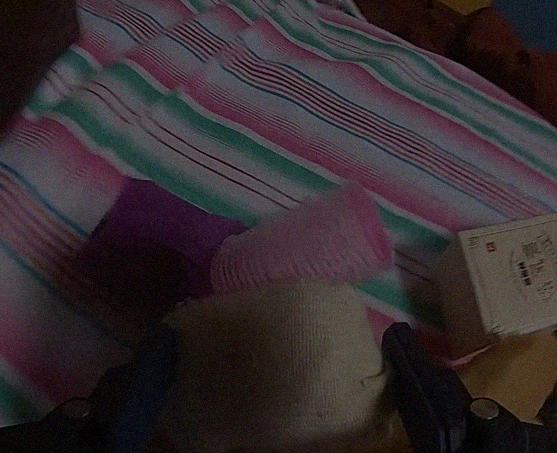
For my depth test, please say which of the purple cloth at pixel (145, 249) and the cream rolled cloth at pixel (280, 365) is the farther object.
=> I think the purple cloth.
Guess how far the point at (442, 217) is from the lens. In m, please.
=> It's about 0.233 m away.
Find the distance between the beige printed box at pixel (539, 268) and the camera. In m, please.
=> Somewhere near 0.151 m.
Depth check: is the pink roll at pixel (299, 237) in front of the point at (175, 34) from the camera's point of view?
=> Yes
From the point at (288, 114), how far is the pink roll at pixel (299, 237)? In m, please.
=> Roughly 0.137 m.
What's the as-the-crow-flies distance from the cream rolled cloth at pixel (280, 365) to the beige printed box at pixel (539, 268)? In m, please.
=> approx 0.130 m
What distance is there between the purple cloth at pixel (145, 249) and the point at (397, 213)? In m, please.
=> Close to 0.145 m.
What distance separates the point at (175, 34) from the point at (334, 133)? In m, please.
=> About 0.142 m apart.
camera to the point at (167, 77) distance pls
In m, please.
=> Roughly 0.248 m.
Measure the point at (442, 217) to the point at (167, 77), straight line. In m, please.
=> Roughly 0.201 m.
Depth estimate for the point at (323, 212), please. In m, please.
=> Depth: 0.144 m.
